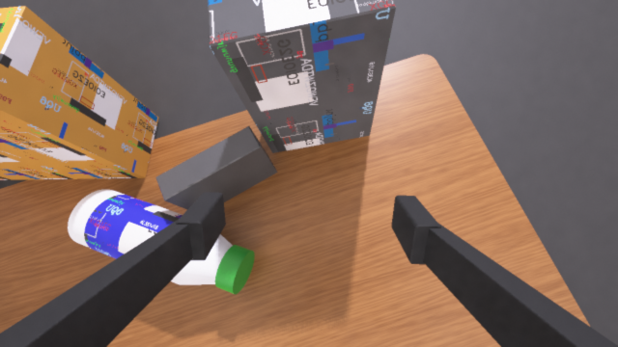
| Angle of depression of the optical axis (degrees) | 70 |
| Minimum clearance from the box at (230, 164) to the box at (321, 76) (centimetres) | 0.4 |
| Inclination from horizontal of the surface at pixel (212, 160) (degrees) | 0 |
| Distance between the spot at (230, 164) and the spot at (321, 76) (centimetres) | 8.2 |
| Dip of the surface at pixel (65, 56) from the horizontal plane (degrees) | 90 |
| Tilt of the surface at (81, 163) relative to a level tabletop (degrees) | 90 |
